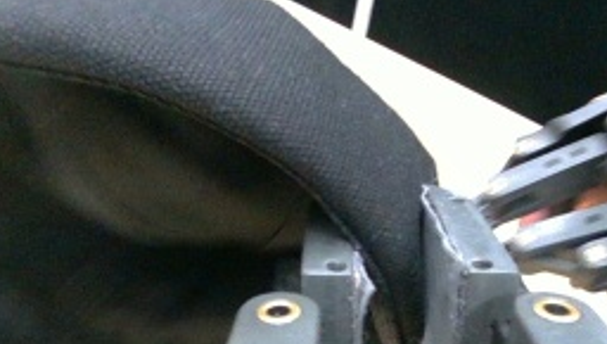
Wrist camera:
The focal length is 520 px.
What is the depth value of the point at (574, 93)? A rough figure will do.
1186 mm
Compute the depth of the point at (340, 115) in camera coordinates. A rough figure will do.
93 mm
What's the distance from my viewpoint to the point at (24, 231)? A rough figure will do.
190 mm
